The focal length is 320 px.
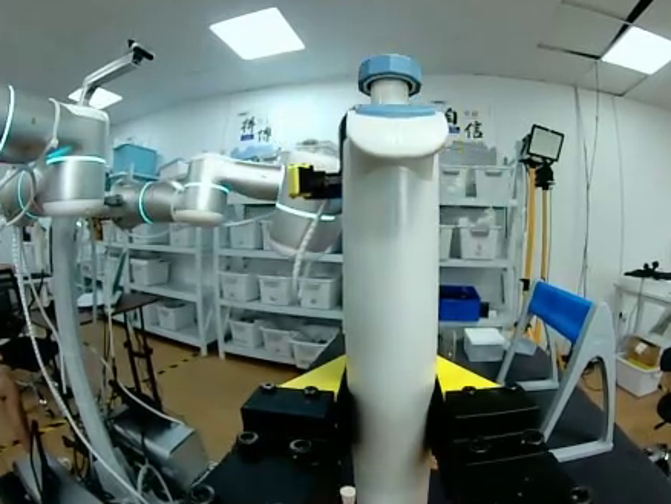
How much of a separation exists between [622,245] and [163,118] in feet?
17.51

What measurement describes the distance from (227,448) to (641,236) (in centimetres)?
372.2

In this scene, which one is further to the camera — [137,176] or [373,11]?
[137,176]

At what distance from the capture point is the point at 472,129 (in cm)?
248.0

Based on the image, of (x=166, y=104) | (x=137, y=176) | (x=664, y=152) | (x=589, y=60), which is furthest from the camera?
(x=166, y=104)

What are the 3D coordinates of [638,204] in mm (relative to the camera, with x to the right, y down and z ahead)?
(2827, -440, 2030)

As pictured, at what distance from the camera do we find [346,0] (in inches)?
65.76

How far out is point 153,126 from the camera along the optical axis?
3525mm

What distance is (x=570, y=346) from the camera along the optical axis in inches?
88.20

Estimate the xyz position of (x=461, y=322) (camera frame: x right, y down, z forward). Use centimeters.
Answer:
(83.5, 48.2, 201.8)

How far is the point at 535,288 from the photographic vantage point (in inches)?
23.41

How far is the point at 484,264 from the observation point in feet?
6.50

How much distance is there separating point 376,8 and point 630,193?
2785mm

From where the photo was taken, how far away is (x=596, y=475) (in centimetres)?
27.1

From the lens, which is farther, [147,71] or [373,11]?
[147,71]

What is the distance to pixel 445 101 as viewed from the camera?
8.323 ft

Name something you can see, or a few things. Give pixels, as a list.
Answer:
- pipette [389,267]

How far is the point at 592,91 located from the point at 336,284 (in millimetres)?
3051
